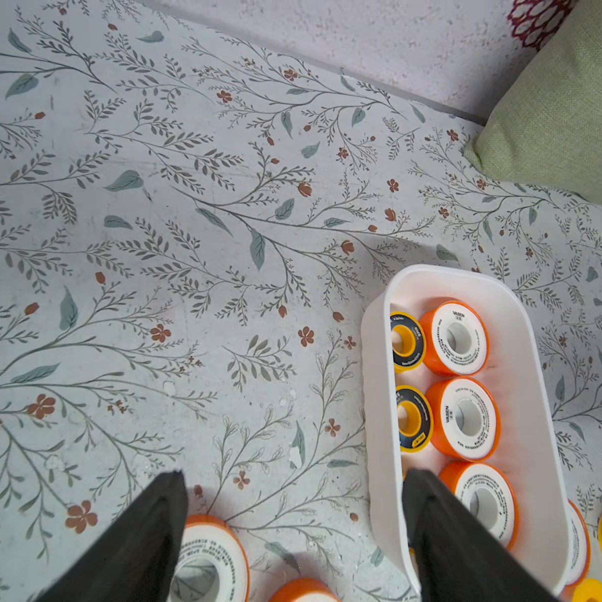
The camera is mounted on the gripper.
If you counted objects on each side of the photo's vertical midline, which side's count, right or left, would leave out the black-faced yellow roll at (409, 341)?
A. left
B. right
A
If the wrist turned the camera toward the floral cloth at (141, 205), would it be turning right or left?
A. right
B. left
B
